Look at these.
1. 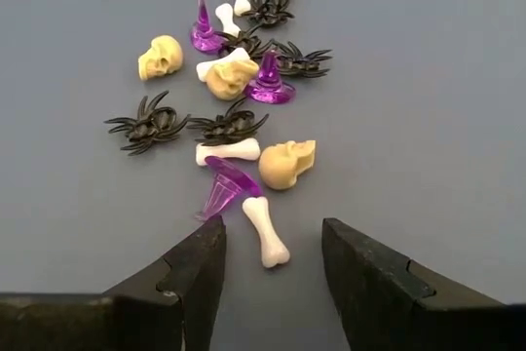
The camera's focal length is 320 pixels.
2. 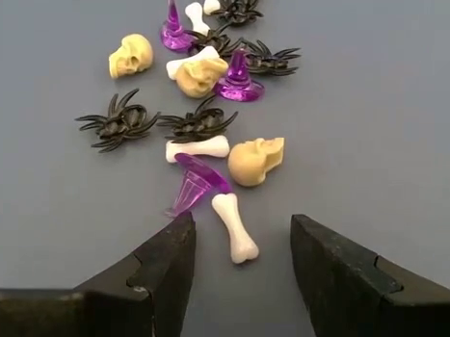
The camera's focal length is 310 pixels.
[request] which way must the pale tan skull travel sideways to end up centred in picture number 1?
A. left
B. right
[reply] B.
